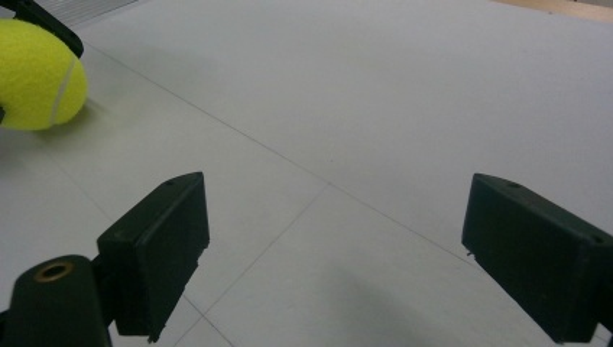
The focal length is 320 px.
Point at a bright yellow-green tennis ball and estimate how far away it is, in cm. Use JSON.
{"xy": [44, 81], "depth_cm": 18.5}
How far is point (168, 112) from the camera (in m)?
0.233
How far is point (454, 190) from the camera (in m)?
0.173
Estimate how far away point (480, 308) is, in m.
0.132
